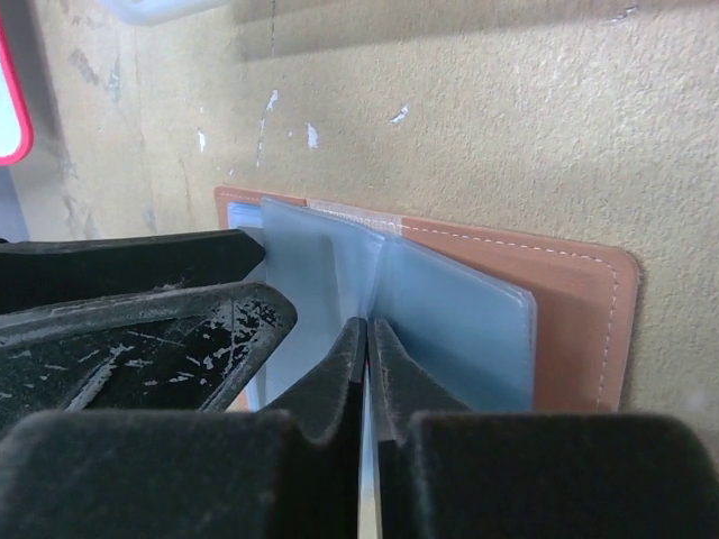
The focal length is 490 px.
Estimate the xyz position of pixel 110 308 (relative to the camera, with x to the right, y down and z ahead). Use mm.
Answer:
(-47, 7, 93)

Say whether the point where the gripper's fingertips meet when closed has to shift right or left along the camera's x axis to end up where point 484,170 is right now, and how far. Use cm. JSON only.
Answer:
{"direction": "right", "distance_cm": 2.6}

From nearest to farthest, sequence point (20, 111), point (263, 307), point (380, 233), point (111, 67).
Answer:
point (263, 307), point (380, 233), point (111, 67), point (20, 111)

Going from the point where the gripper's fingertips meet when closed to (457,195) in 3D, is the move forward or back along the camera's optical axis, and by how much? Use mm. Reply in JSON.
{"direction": "back", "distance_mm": 29}

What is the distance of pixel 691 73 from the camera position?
0.079m

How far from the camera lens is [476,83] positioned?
0.108 m

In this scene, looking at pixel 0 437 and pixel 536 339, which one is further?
pixel 536 339

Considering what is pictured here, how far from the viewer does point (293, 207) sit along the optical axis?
16.5 cm

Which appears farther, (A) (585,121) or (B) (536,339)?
(B) (536,339)

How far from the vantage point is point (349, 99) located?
0.137 metres

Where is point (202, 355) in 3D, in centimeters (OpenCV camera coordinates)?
(-3.2, 1.8, 10.0)

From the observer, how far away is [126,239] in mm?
160

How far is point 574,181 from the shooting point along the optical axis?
0.323ft

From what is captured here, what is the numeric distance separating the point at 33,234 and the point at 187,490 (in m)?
0.571

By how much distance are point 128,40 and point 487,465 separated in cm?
25.2

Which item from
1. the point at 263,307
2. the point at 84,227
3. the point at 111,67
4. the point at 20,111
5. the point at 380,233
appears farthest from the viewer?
the point at 84,227

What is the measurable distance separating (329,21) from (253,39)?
0.038 m

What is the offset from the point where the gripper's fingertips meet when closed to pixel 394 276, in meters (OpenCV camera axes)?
(0.007, -0.016, -0.010)

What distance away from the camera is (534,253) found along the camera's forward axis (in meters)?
0.109

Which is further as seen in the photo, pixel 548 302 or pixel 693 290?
pixel 548 302

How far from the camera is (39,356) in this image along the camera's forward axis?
89 mm

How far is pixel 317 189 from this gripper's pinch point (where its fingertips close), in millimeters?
47

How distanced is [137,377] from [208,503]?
2.90 inches

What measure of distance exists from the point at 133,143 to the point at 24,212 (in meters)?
0.341

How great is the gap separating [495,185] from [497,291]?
0.081 feet

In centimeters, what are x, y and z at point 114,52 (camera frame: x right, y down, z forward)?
(-11.9, -10.5, 23.9)

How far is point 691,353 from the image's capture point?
0.299 feet
